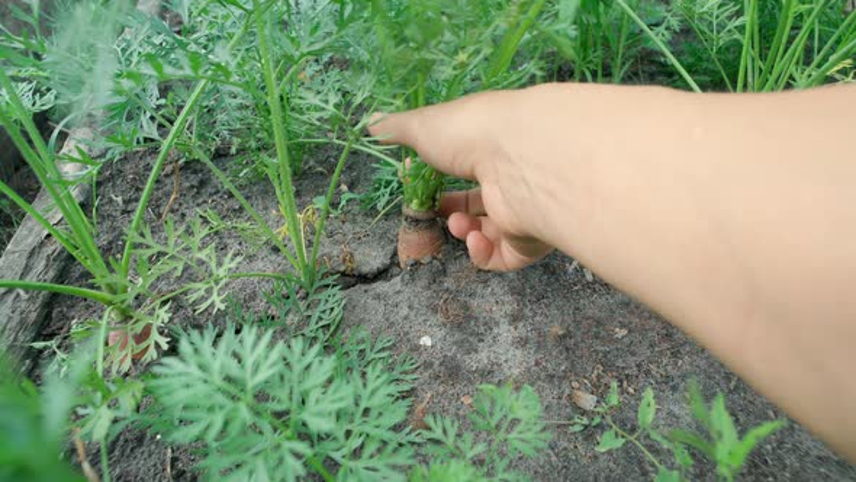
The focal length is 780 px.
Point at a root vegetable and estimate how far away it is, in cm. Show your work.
Position in the image: (420, 240)
Opposite edges: (399, 259), (438, 222)
Size in the image = √((438 − 399)² + (259 − 222)²) = 54 px
Real size ≈ 4.2 cm
Depth = focal length × real size / size in the image = 780 × 4.2 / 54 = 60.7 cm
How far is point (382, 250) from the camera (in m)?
0.65
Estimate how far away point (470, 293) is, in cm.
60.9
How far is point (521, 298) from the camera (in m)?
0.60
